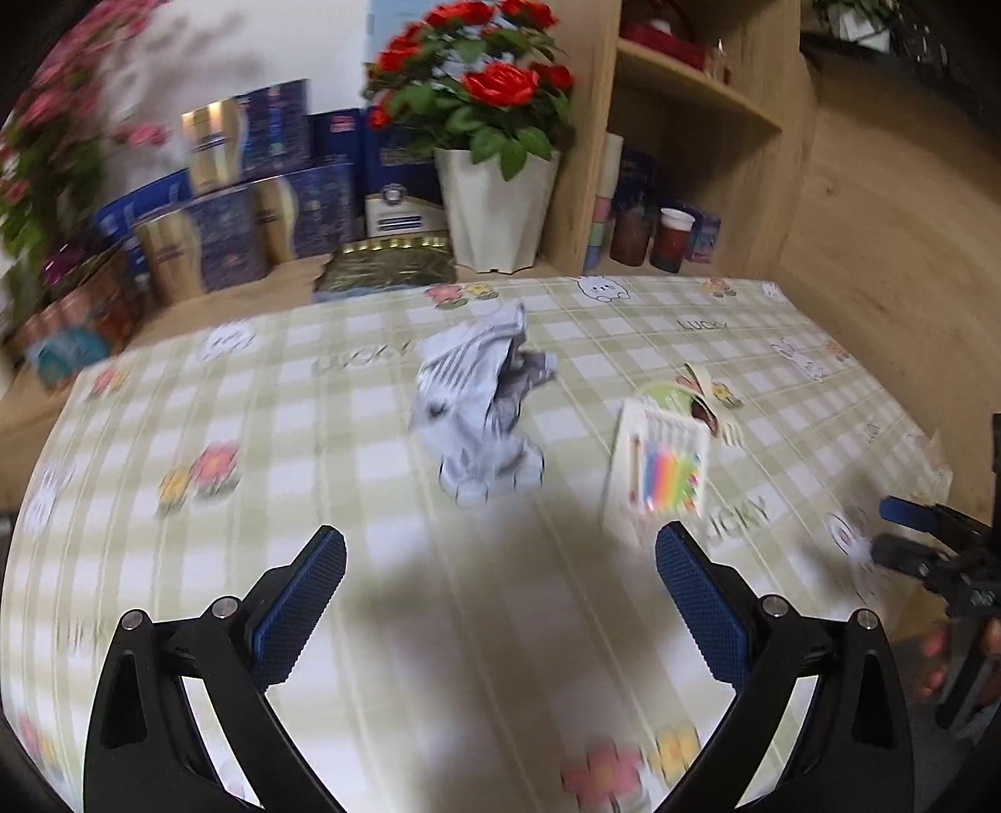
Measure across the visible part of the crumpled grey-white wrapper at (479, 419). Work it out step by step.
Real size: about 12.4 cm
Edges: (469, 503), (493, 309)
Size in the image = sqrt((493 - 469)^2 + (503 - 309)^2) = 195 px
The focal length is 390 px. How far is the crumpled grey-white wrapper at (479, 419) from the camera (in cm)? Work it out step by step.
Depth = focal length * real size / size in the image = 390 * 12.4 / 195 = 24.8 cm
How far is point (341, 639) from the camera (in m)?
0.163
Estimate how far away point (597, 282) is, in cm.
48.3
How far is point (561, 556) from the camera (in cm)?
21.1
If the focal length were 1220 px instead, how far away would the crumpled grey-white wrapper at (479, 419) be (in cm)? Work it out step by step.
Depth = focal length * real size / size in the image = 1220 * 12.4 / 195 = 77.6 cm
